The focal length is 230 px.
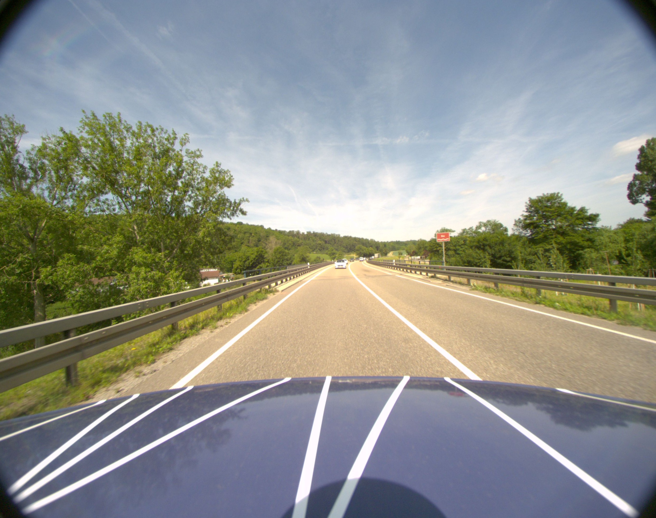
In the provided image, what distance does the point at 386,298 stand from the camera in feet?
30.6

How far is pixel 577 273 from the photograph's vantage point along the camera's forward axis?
41824mm

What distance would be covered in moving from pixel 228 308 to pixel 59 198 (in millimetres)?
32287

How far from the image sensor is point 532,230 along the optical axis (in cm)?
5039

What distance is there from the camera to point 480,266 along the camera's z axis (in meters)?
41.7

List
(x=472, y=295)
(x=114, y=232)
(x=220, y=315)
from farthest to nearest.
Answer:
(x=114, y=232)
(x=472, y=295)
(x=220, y=315)

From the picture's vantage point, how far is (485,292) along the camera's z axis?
9497 mm

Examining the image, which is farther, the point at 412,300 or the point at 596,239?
the point at 596,239

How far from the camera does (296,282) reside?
16.6m

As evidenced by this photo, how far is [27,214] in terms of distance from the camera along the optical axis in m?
18.1

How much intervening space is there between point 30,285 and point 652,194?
383ft

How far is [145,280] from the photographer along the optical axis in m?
19.6

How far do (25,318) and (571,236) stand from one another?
81.3 metres

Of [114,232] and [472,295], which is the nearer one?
[472,295]

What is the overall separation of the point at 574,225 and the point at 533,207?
25.4 feet

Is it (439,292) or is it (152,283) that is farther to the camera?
(152,283)

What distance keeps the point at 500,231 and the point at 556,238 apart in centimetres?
1195

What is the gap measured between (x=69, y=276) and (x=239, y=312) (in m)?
19.5

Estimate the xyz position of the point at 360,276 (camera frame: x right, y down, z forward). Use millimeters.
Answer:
(2878, 1393, 21108)

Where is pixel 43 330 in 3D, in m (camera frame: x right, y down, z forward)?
(-28.78, 6.94, 23.16)

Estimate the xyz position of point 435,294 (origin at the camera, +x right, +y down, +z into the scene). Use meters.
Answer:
(4.59, 1.42, 10.00)

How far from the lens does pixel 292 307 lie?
27.0 feet

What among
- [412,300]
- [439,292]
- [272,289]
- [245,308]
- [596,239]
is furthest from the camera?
[596,239]
